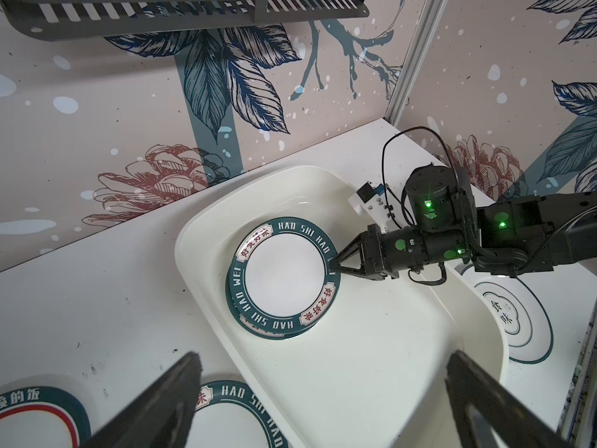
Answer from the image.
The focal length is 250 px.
Compared to the teal-banded plate @ (233, 422), which way vertically is the HAO SHI HAO WEI plate @ (283, 286) in the image, down or up?
up
what side of the teal-banded plate @ (233, 422) is the gripper on, horizontally speaking, in this image?
right
Looking at this shot, are the fingertips on the left side of the HAO SHI HAO WEI plate @ (283, 286)?
no
